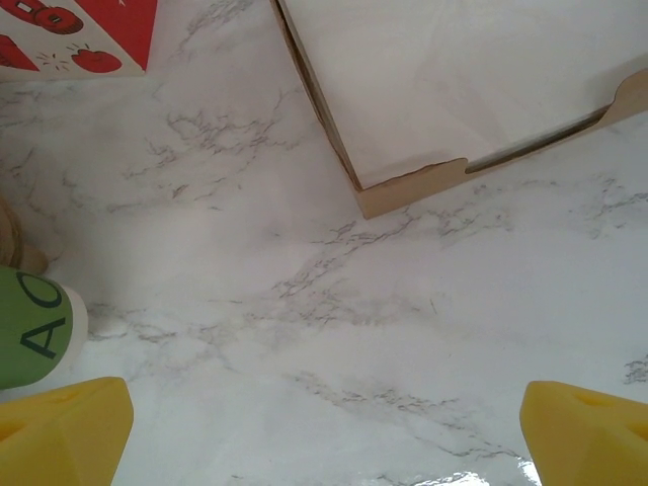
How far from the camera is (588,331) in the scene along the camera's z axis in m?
0.232

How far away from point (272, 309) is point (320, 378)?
0.055 meters

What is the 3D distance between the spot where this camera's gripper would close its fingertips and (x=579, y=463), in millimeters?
51

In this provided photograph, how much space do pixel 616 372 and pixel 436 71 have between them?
206 mm

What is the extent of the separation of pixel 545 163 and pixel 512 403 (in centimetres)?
14.9

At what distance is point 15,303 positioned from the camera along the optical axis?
0.210 metres

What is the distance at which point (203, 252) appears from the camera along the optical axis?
289 mm

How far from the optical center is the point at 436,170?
21.4cm

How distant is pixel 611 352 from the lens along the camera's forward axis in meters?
0.228

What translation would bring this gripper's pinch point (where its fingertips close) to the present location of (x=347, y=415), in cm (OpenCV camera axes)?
(1.5, 7.1, 15.7)

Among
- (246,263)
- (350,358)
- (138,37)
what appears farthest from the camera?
(138,37)

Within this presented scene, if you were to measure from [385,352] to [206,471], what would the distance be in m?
0.143

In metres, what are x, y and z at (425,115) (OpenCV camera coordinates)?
(0.062, -0.080, 0.242)

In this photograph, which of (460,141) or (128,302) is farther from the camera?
(128,302)

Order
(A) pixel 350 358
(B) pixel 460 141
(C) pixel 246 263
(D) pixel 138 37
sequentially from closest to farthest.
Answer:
(B) pixel 460 141, (A) pixel 350 358, (C) pixel 246 263, (D) pixel 138 37

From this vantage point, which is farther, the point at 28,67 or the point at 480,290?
the point at 28,67

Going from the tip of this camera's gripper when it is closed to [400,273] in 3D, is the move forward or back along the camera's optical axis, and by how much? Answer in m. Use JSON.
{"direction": "forward", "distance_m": 0.165}

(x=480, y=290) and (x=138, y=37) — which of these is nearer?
(x=480, y=290)

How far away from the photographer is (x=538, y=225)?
247 mm

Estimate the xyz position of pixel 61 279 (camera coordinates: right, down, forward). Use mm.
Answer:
(-205, 26, 309)

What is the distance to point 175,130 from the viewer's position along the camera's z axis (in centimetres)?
31.0

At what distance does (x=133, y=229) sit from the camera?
30.3cm

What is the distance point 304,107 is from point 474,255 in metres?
0.158

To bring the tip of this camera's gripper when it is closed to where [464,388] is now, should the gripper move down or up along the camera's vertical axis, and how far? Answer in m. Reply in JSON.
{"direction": "down", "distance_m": 0.050}

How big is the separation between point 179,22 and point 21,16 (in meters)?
0.107

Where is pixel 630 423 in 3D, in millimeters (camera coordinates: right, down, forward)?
(54, 31, 69)

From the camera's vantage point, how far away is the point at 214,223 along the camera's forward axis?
291 mm
